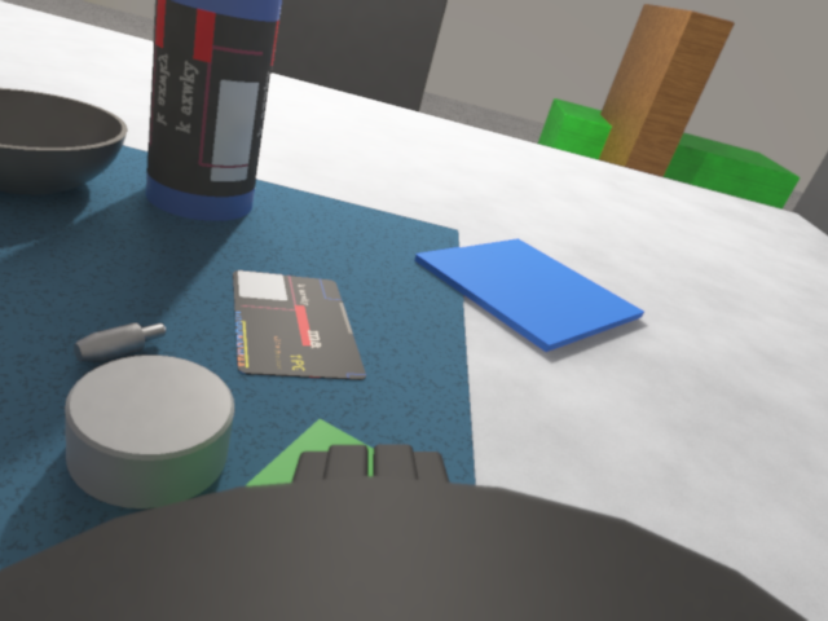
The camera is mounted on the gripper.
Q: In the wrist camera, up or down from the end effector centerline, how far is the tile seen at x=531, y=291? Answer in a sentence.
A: In tool coordinates, the vertical delta from the gripper's pointing axis to the tile seen at x=531, y=291 is 11 millimeters up.
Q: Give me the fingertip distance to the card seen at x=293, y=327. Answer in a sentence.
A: The card seen at x=293, y=327 lies roughly 163 millimeters from the fingertips.
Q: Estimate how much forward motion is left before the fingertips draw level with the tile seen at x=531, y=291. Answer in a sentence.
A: Counting only the direction the gripper points, the tile seen at x=531, y=291 is ahead of the jaw tips by 246 millimeters.
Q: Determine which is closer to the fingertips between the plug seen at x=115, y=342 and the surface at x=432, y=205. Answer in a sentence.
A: Out of the plug seen at x=115, y=342 and the surface at x=432, y=205, the TCP is closer to the plug seen at x=115, y=342.
